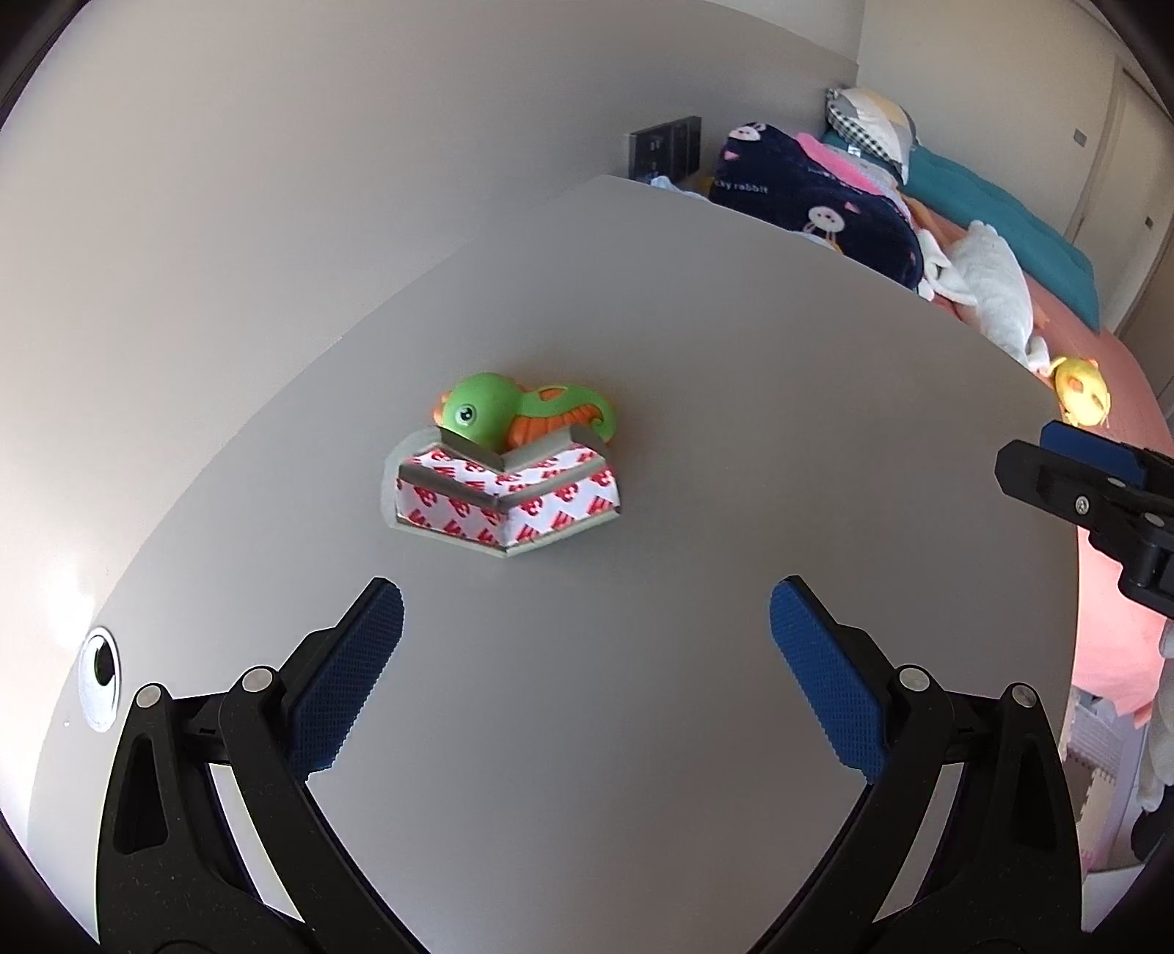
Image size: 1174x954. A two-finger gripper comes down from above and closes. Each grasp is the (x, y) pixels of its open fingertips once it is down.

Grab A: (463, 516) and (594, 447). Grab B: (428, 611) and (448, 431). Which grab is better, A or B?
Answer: B

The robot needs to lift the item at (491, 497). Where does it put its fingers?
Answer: [[486, 575], [517, 443]]

